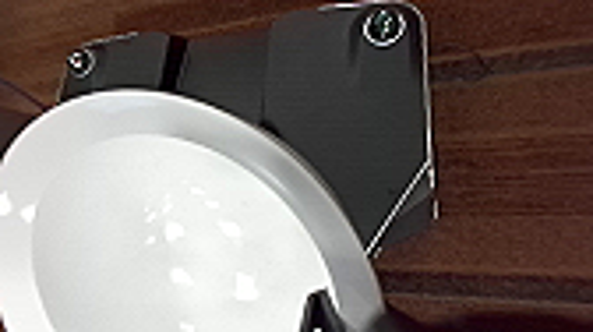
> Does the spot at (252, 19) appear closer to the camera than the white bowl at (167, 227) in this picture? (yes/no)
No.
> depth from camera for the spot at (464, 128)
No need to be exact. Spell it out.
Sixty-six centimetres.
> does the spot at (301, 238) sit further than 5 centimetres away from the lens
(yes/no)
Yes.
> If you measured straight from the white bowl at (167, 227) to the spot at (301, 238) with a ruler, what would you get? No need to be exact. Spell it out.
Seven centimetres.
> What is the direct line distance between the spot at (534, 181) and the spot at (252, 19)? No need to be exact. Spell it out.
Seventy-three centimetres.
